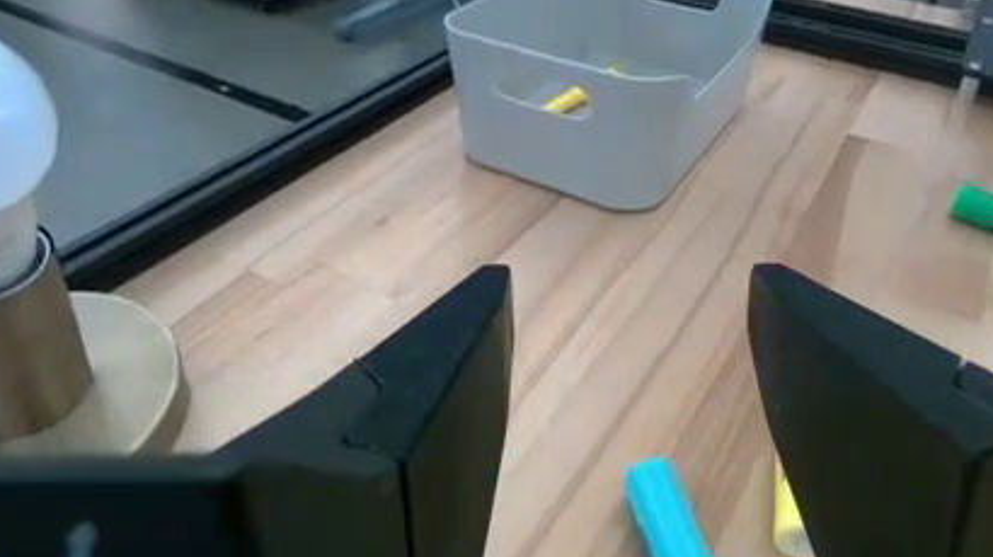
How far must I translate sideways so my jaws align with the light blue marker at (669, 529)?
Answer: right: 2.2 centimetres
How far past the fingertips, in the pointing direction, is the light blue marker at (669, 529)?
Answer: 9.5 centimetres
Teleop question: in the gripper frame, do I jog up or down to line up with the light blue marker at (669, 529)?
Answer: down
